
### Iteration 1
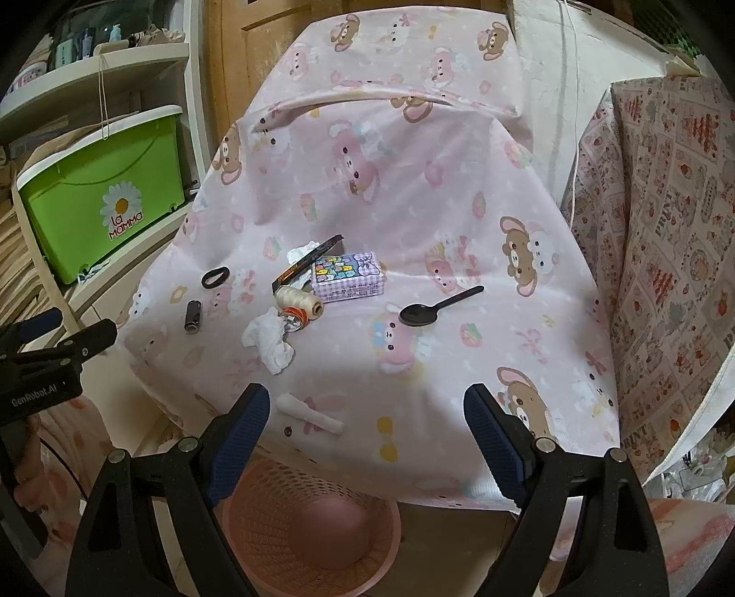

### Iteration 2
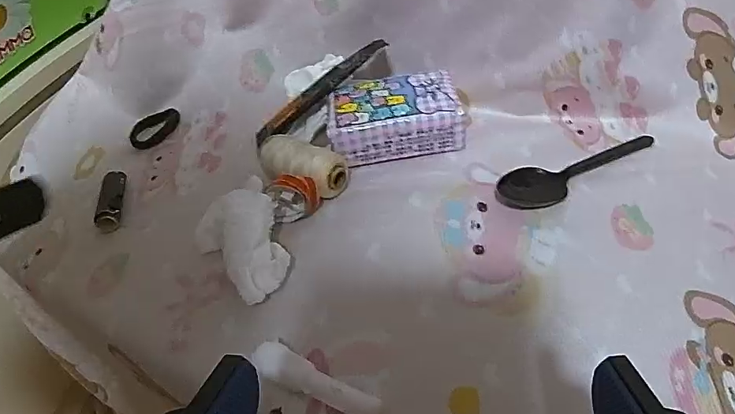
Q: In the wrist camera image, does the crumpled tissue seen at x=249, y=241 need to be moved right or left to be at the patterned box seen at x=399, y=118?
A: right
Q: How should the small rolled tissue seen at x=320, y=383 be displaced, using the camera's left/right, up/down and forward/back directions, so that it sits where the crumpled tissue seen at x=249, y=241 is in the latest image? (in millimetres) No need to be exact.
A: 39 left; 52 up; 33 forward
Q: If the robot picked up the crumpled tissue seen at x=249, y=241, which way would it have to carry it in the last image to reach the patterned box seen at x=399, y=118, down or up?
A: up
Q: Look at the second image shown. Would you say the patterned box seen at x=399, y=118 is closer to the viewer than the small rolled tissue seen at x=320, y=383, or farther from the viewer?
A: farther
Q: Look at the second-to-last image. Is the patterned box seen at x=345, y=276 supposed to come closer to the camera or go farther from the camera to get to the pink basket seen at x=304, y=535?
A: farther
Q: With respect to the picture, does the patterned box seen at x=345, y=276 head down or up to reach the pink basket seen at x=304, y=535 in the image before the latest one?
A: down
